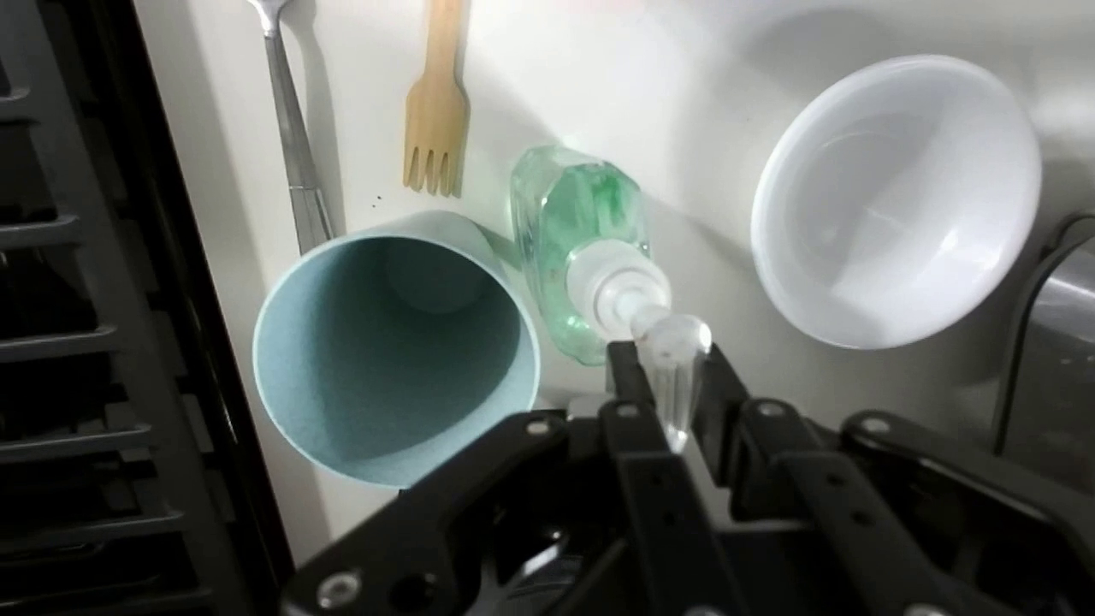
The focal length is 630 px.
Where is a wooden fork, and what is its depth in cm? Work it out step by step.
Pixel: (431, 148)
Opposite edges: (407, 96), (465, 98)
Apparent size = sqrt((465 - 407)^2 + (98 - 96)^2) = 58 px
Real size: about 2.7 cm
Distance = focal length * real size / apparent size = 630 * 2.7 / 58 = 29.3 cm
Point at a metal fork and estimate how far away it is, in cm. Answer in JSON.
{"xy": [310, 210], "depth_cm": 30.1}
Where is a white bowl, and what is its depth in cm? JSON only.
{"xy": [895, 204], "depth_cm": 32.3}
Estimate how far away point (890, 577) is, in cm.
7.5
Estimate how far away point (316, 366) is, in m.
0.232
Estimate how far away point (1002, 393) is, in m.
0.316
